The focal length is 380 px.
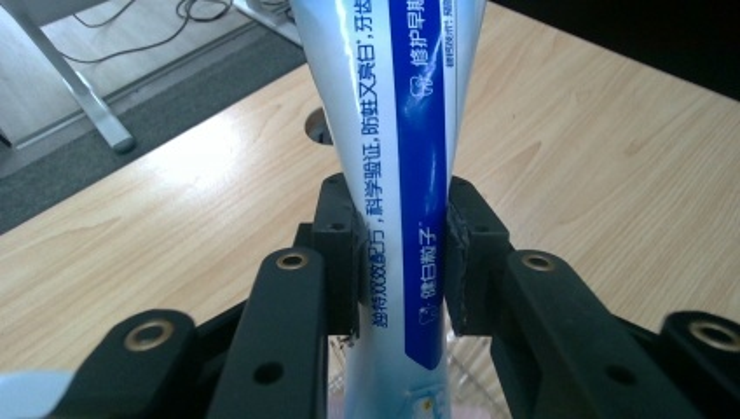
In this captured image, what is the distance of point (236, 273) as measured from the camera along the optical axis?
241 millimetres

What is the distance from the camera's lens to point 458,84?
0.09 meters

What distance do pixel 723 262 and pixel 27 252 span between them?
1.483 ft

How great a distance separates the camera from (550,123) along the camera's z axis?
0.999ft

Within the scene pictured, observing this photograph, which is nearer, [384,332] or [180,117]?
[384,332]

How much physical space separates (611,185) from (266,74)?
124.8cm

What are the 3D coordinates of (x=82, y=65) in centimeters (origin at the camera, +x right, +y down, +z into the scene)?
(-104.8, -52.6, 137.6)

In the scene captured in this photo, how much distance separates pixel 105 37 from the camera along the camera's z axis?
1465 mm

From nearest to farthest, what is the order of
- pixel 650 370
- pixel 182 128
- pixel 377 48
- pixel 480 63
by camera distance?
pixel 650 370
pixel 377 48
pixel 480 63
pixel 182 128

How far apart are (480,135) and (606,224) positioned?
11.0 centimetres

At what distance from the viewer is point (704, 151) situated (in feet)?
0.92

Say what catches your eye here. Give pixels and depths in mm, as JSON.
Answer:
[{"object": "toothpaste tube", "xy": [402, 175], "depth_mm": 88}]

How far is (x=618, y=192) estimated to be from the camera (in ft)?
0.86

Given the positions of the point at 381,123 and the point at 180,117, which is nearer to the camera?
the point at 381,123

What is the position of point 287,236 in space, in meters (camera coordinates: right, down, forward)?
(-0.055, 0.019, 0.255)

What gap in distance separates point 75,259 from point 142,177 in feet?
0.24

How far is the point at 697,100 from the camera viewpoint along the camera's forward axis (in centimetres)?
31.1

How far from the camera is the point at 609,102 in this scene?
1.035 ft
